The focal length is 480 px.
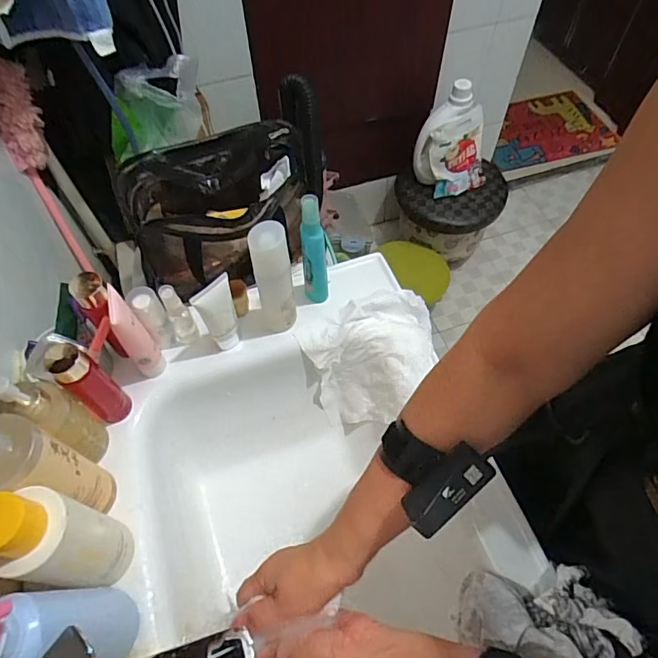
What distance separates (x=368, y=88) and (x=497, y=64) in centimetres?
41.3

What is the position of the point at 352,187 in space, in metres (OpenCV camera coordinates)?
(0.074, -0.448, 1.521)

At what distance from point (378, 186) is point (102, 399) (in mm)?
1213

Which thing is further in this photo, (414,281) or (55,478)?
(414,281)

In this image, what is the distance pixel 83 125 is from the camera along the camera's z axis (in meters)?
0.927

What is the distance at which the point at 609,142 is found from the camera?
179.8 centimetres

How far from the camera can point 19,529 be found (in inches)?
13.87

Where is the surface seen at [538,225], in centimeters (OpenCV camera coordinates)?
(71.7, -35.4, 164.1)

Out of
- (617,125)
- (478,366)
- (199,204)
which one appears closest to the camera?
(478,366)

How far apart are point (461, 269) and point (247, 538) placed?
3.929ft

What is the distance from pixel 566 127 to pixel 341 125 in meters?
1.050

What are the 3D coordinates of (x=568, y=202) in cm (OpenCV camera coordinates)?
(85.6, -45.2, 171.6)

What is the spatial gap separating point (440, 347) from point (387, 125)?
2.197 ft

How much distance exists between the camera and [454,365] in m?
0.372

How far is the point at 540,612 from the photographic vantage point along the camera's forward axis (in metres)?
0.442

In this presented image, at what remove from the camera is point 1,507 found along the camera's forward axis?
35.0 centimetres

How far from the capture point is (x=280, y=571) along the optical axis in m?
0.421

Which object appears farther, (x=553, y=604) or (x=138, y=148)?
(x=138, y=148)

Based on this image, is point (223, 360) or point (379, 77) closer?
point (223, 360)

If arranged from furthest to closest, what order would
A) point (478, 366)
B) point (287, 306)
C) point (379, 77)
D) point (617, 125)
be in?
point (617, 125) > point (379, 77) > point (287, 306) > point (478, 366)

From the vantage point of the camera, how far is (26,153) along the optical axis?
2.693 feet

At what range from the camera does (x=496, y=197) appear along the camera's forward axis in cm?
137.7

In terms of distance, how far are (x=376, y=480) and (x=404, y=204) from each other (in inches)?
43.54
